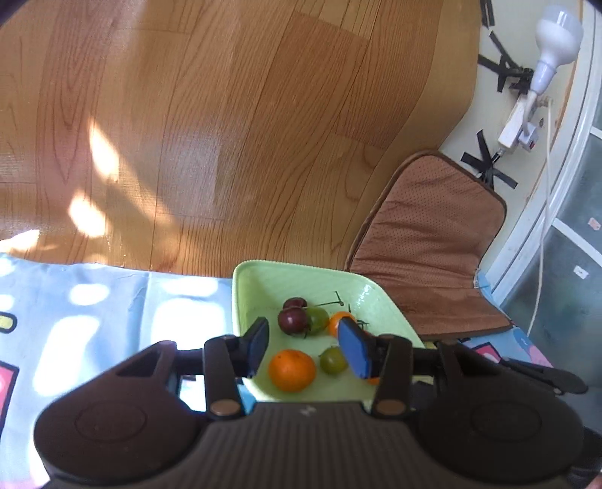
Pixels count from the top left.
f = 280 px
the surface at (290, 378) compared to the light green square tray at (263, 274), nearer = The surface at (290, 378).
farther object (the brown seat cushion at (429, 240) | the cloth at (94, 301)) = The brown seat cushion.
camera depth of the surface at (495, 135) = 390 mm.
the surface at (98, 130) depth (from camera) = 215 mm.
range to the surface at (286, 335) = 280 mm.
line length the brown seat cushion at (429, 240) to the light green square tray at (263, 274) = 311 mm.
